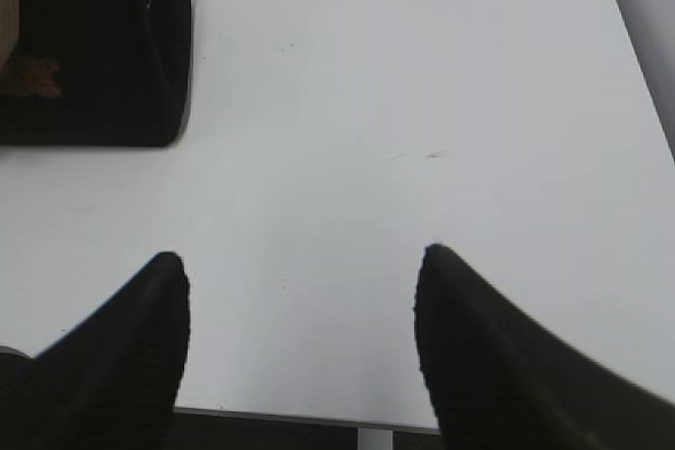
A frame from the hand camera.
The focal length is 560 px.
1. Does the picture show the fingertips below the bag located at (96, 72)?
yes
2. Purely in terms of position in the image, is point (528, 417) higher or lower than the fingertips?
lower
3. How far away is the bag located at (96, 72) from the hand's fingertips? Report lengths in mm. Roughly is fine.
279
